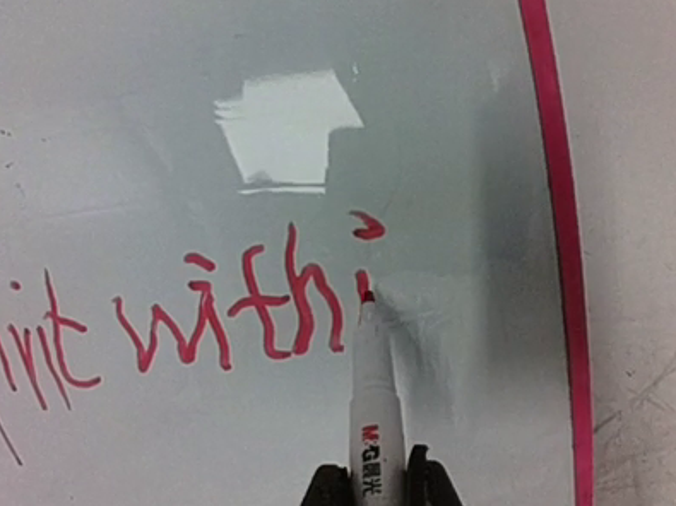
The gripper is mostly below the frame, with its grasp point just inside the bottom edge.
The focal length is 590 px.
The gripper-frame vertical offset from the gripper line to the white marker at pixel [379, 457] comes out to 0.01 metres up.
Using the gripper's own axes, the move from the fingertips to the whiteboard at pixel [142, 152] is 0.06 metres to the left, 0.03 metres up and 0.08 metres forward.
